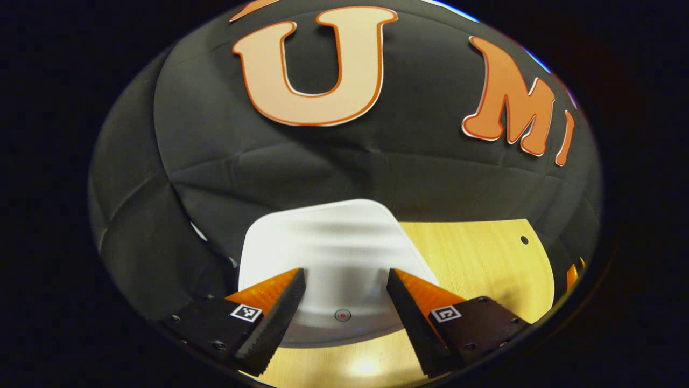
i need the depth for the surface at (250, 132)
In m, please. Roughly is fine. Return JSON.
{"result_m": 0.34}

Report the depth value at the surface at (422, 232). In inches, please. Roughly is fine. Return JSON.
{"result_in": 22}

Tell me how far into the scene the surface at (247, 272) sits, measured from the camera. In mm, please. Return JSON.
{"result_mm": 168}

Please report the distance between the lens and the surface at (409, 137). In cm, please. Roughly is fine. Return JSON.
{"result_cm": 32}

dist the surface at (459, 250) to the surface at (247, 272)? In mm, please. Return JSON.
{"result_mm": 637}

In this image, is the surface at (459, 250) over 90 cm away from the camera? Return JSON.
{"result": false}

